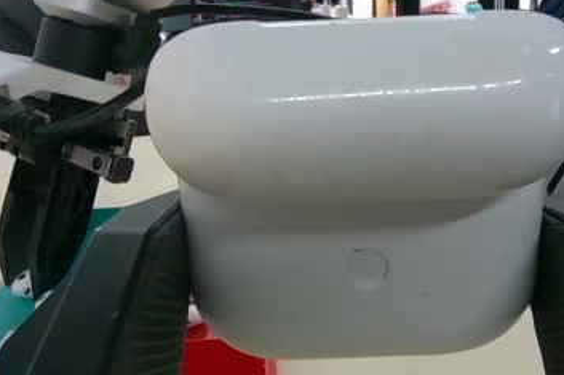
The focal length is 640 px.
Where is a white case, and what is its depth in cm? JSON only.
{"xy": [363, 187], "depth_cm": 7.5}
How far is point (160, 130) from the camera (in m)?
0.08
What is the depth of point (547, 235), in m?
0.09
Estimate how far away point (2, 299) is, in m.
0.35
